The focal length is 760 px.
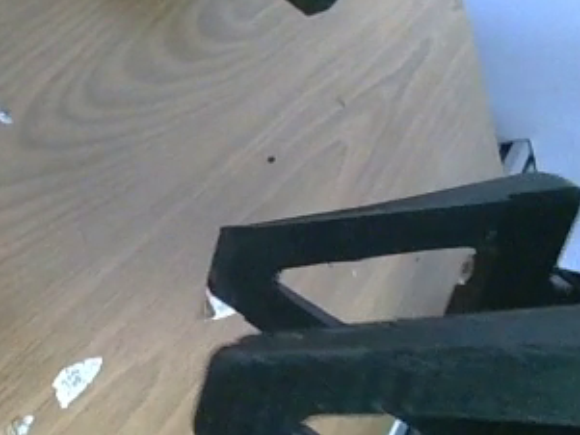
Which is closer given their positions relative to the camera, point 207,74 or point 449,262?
point 207,74

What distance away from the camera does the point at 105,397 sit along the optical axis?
0.632 feet

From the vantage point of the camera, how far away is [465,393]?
97 millimetres

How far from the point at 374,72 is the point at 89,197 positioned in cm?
20.8

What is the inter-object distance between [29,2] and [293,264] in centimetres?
9.5

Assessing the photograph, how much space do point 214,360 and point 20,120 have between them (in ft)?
0.341

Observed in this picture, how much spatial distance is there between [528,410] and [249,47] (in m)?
0.204

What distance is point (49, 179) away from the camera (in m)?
0.185

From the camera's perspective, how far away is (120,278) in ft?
0.668

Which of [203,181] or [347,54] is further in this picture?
[347,54]

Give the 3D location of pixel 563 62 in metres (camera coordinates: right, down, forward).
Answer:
(0.181, -0.102, 0.556)

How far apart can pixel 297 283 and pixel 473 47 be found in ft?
0.926

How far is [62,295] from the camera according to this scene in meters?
0.184

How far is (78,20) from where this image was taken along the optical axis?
0.201 metres

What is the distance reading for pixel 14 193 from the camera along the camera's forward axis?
6.87 inches

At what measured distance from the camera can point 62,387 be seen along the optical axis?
18.0 cm

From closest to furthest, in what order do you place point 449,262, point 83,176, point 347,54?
point 83,176 < point 347,54 < point 449,262

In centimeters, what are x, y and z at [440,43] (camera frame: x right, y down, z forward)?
(8.2, -9.7, 45.8)

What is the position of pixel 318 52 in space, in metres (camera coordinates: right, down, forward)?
(0.011, -0.067, 0.323)

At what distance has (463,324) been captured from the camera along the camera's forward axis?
106 mm

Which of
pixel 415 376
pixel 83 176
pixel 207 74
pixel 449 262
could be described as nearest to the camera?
pixel 415 376

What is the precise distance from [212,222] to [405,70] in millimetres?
195

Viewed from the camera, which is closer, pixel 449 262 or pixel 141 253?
pixel 141 253
